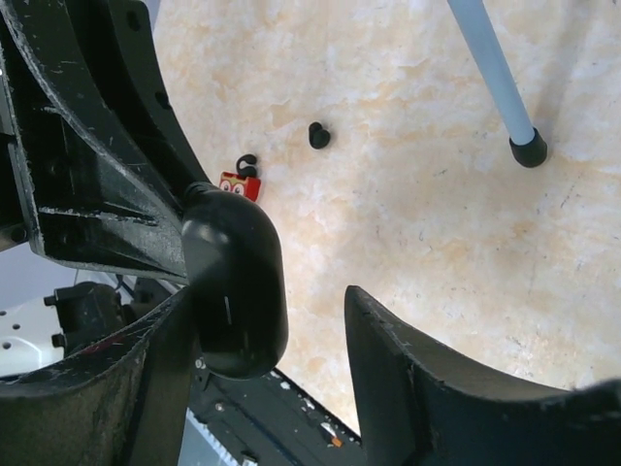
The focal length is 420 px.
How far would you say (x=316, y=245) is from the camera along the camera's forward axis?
404mm

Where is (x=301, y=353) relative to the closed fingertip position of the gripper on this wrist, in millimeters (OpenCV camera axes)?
(4, 96, 259)

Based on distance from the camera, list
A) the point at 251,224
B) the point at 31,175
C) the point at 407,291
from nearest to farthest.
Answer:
the point at 251,224
the point at 31,175
the point at 407,291

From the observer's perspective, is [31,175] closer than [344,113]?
Yes

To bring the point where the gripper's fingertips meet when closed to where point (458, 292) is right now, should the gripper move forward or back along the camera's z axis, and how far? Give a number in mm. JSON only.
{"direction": "forward", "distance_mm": 171}

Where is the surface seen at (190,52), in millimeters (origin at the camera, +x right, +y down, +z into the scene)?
(-163, -244, 560)

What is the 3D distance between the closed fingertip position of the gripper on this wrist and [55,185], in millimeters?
95

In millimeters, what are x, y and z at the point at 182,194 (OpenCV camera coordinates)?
(-48, -14, 156)

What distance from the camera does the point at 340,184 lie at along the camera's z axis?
39.2cm

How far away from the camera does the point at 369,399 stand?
108 mm

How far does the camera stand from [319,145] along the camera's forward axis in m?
0.402

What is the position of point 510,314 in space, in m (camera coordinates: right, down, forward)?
(0.137, 0.056, 0.296)

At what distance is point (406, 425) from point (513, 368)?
0.826ft

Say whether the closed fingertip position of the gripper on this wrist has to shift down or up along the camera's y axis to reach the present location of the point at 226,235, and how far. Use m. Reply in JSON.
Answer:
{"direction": "up", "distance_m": 0.021}

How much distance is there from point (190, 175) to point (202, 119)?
0.399 meters

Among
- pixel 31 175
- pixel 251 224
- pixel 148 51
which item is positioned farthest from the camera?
pixel 148 51

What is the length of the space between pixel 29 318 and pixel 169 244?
1.109 feet

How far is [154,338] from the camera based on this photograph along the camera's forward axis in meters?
0.093

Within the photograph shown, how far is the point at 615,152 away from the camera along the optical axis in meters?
0.266

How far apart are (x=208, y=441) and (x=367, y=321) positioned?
44.3 centimetres

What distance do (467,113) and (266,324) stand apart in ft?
0.850

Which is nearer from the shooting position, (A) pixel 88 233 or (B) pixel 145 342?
(B) pixel 145 342

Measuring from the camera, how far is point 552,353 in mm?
279

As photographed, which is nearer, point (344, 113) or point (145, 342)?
point (145, 342)

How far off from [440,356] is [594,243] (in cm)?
23.6

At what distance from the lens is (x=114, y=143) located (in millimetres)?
142

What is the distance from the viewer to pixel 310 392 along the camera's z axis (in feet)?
1.302
